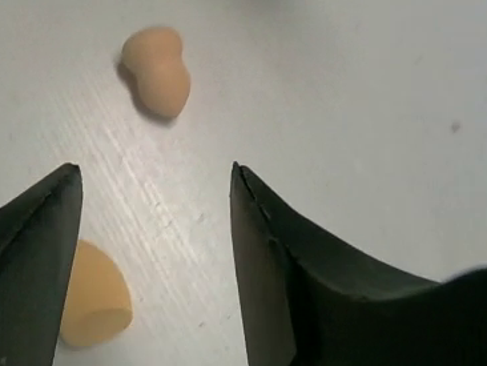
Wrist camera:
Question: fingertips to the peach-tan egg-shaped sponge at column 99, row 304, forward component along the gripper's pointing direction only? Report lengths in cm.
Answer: About 1.3 cm.

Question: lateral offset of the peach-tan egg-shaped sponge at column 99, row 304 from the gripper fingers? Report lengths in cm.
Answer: Left by 3.4 cm.

